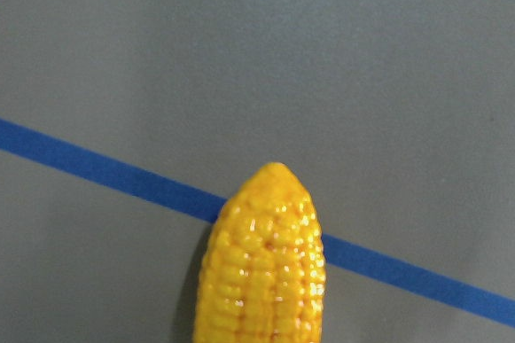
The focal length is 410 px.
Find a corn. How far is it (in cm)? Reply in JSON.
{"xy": [258, 324], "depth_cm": 11.2}
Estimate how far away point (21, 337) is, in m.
0.148
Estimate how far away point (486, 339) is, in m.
0.156
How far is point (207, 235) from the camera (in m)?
0.145
